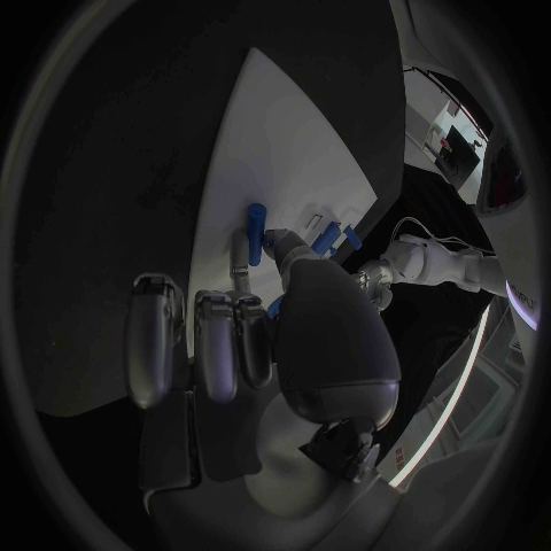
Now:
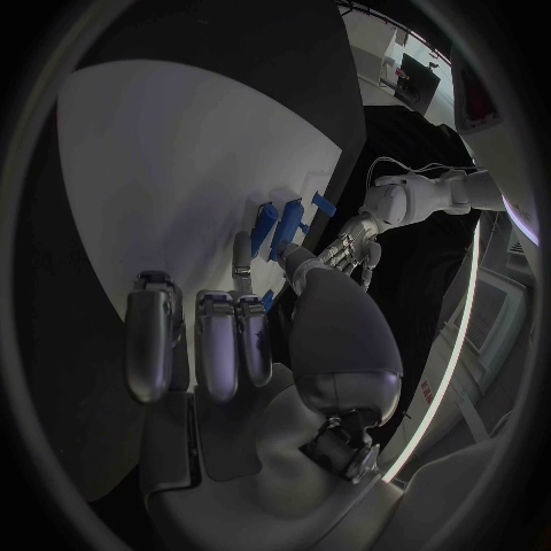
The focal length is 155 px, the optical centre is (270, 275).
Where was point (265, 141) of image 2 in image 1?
[329, 169]
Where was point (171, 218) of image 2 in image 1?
[258, 190]
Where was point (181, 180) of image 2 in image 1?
[276, 168]
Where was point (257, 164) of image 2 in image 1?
[319, 183]
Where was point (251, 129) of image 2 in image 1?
[325, 156]
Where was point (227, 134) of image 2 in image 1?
[311, 153]
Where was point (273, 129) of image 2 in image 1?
[337, 162]
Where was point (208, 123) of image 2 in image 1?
[304, 139]
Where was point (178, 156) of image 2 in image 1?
[281, 151]
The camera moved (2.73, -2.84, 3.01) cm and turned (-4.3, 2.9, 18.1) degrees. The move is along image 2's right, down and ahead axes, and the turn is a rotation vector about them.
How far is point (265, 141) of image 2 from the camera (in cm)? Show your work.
Match in image 1: (329, 169)
Lens distortion: too large to triangulate
Depth ≈ 11.1 cm
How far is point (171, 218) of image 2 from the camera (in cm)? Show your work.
Match in image 1: (258, 190)
Lens distortion: too large to triangulate
Depth ≈ 8.0 cm
